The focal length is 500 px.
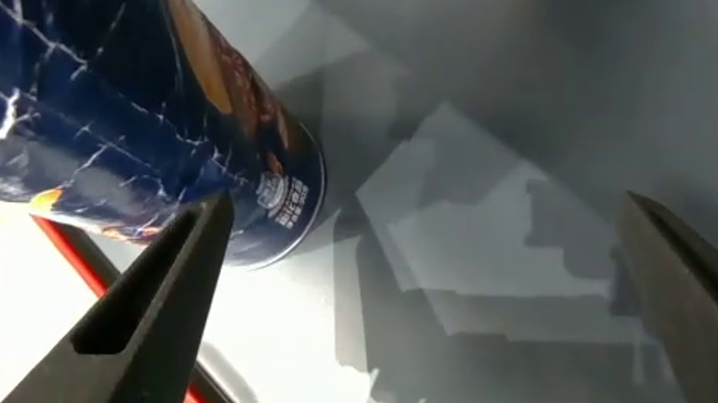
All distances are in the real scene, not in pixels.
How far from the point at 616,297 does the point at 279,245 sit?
126mm

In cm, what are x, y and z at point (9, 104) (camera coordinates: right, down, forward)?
(-5.6, -1.6, 8.4)

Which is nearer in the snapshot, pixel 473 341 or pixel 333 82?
pixel 473 341

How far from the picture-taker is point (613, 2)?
204mm

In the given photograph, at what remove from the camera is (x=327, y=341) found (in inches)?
7.44

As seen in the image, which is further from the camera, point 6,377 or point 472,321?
point 6,377

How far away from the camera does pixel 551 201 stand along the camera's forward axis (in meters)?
0.19

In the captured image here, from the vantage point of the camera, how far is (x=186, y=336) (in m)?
0.10

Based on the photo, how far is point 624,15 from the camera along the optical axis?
0.20 meters

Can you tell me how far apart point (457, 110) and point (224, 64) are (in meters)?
0.10

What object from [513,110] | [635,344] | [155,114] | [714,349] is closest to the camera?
[714,349]

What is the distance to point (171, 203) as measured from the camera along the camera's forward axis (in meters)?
0.13

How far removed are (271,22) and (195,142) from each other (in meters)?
0.13

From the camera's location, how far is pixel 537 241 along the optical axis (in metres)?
0.18

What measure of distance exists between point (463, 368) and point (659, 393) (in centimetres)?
6.7

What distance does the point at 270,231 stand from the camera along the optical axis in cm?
18.1

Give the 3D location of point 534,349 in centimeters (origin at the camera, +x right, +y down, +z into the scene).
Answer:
(6.3, 5.3, 17.3)

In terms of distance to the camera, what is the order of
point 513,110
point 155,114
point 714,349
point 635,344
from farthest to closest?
point 513,110 > point 635,344 > point 155,114 > point 714,349

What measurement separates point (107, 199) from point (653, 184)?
0.592 ft

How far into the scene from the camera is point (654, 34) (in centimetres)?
19.6

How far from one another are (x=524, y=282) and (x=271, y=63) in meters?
0.14

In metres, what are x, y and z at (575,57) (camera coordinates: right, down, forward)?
(0.089, -0.060, 0.201)
